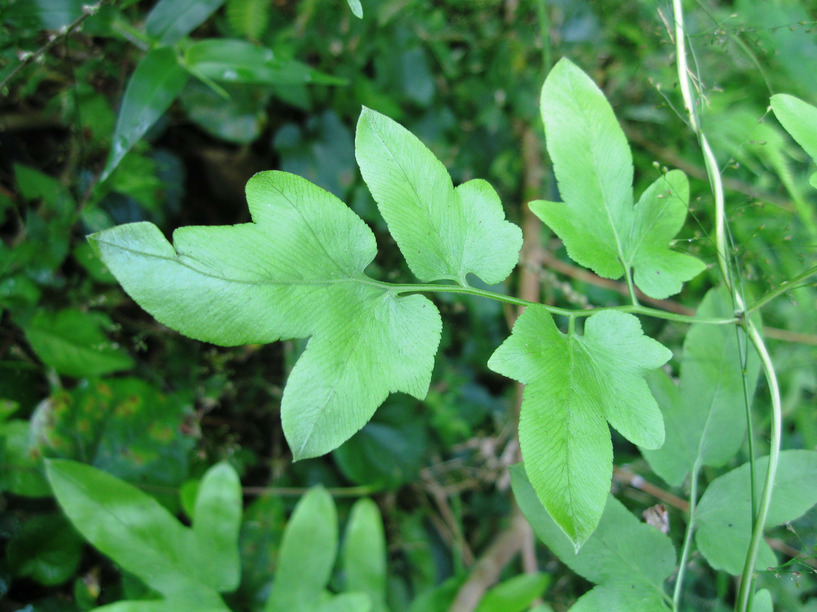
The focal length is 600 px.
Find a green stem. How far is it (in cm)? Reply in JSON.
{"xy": [551, 310], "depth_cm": 10.9}
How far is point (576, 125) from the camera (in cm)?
11.5
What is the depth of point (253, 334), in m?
0.10
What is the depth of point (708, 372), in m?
0.13
